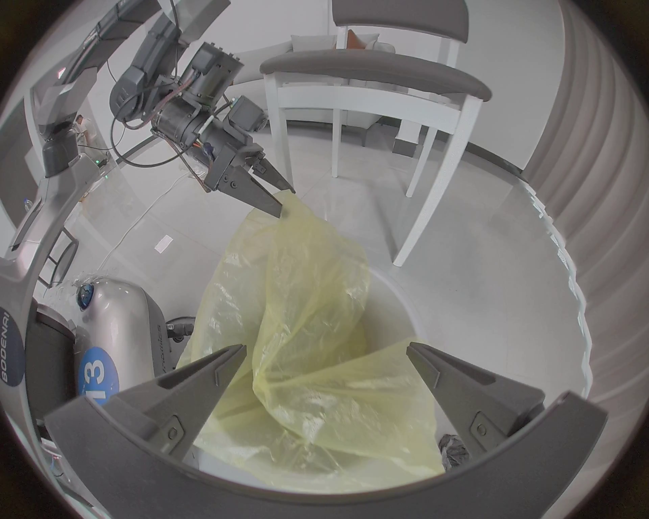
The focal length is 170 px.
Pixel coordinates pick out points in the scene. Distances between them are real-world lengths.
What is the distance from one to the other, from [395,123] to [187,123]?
1.88m

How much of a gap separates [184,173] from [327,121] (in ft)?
3.17

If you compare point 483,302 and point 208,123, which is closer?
point 208,123

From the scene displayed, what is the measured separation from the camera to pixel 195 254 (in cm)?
50.1

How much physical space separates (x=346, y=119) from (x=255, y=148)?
1.00 m

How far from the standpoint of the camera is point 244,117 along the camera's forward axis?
142 millimetres

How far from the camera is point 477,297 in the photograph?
16.23 inches

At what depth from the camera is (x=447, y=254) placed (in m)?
0.50

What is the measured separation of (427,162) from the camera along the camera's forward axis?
2.978ft

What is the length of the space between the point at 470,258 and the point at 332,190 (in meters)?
0.57

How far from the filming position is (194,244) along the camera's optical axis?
52.6cm

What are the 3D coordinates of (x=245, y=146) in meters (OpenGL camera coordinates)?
(-0.085, 0.124, -0.160)

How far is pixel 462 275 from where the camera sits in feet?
1.49

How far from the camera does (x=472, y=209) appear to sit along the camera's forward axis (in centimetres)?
65.3

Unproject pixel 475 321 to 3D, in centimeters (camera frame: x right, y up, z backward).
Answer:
(41.2, -16.6, -37.2)

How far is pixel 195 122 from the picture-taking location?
0.13 metres

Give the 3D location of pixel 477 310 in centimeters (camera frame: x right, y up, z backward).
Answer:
(43.4, -14.0, -39.0)

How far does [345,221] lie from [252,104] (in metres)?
0.47

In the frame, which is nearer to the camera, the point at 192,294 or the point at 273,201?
the point at 273,201

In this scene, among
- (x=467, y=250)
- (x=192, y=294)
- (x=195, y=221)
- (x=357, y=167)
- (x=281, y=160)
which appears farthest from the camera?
(x=357, y=167)

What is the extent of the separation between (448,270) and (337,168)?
1.942 feet

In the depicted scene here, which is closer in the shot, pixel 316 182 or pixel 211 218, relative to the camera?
pixel 211 218

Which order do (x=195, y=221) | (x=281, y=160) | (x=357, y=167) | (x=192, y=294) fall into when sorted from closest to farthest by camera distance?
(x=281, y=160)
(x=192, y=294)
(x=195, y=221)
(x=357, y=167)
